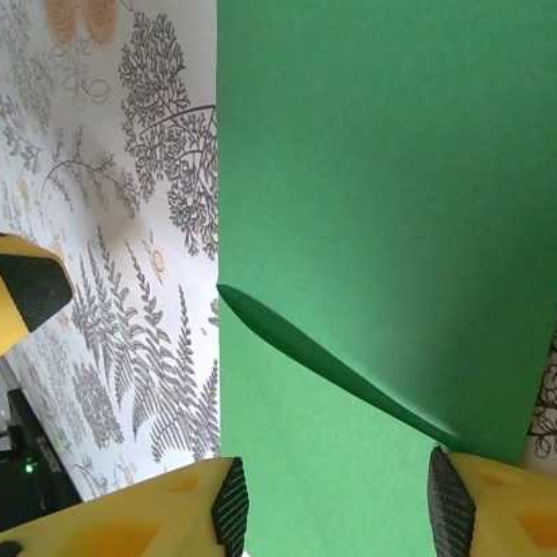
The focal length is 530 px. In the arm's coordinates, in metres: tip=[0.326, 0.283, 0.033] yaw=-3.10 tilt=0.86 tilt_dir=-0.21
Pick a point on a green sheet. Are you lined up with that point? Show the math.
Green sheet: at (414, 104)
Where the gripper would land if lowered straight down: (413, 437)
Offset right in the image ≈ 0.000 m
Offset up in the image ≈ 0.064 m
Image right, in the arm's axes = (cos(yaw), sin(yaw)) = (cos(-3.10), sin(-3.10)) = (-0.999, -0.042)
Image up, in the arm's axes = (-sin(yaw), cos(yaw)) = (0.042, -0.999)
Move = offset right · image right + offset up · image up = 0.000 · (-0.999, -0.042) + 0.064 · (0.042, -0.999) = (0.003, -0.064) m
Goal = tip + move = (0.326, 0.283) + (0.003, -0.064) = (0.329, 0.219) m
Distance to move = √(0.003² + (-0.064)²) = 0.064 m
Lined up (within 0.02 m)? 0.064 ≥ 0.02, so no
